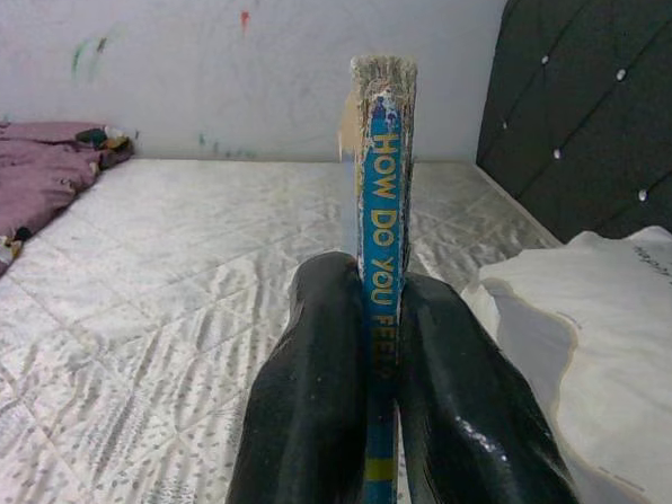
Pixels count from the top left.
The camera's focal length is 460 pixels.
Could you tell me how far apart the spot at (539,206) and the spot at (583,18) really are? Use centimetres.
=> 40
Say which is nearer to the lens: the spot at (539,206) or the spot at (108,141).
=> spot at (539,206)
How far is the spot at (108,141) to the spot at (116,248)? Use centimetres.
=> 50
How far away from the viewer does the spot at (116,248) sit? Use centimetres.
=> 91
